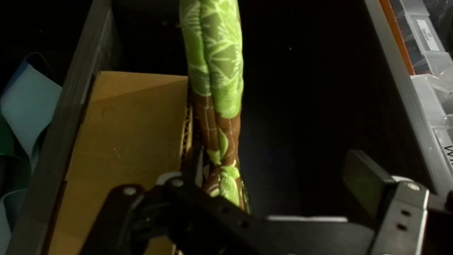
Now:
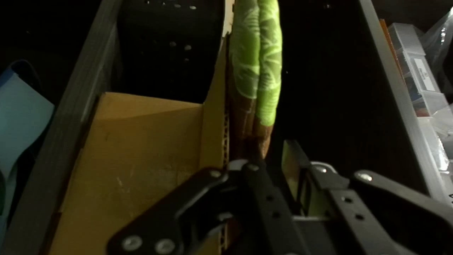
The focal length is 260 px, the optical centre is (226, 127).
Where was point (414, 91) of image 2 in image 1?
[417, 53]
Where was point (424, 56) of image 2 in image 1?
[427, 17]
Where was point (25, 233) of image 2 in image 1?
[40, 189]
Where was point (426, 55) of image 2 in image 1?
[430, 15]
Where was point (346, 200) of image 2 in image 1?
on the gripper
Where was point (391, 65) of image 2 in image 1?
[383, 25]
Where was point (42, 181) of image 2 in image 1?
[52, 147]
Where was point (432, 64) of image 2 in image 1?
[437, 24]
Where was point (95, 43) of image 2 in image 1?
[92, 27]
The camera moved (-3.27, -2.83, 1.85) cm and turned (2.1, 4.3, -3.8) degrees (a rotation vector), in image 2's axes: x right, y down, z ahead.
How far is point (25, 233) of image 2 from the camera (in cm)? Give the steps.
Same point in image 1: (40, 189)
Lens distortion: small
With the camera's turn undone = (40, 189) rotated by (-2.1, -4.3, 3.8) degrees = (2, 189)
Shift in y = 189 - 233 = -44 px
Pixels from centre = 189 - 127 = 62 px
Depth = (focal length * move down - pixels from centre * move ahead) / shift = (260 * (-2.83) - 62 * 1.85) / (-44) = (-735.8 - 114.7) / (-44) = -850.5 / (-44) = 19.3 cm
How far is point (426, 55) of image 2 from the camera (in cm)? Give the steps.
Same point in image 1: (430, 15)
Lens distortion: small
With the camera's turn undone = (430, 15) rotated by (-2.1, -4.3, 3.8) degrees = (404, 44)
Shift in x = 404 - 426 = -22 px
Pixels from centre = 404 - 226 = 178 px
Depth = (focal length * move right - pixels from centre * move ahead) / shift = (260 * (-3.27) - 178 * 1.85) / (-22) = (-850.2 - 329.3) / (-22) = -1179.5 / (-22) = 53.6 cm
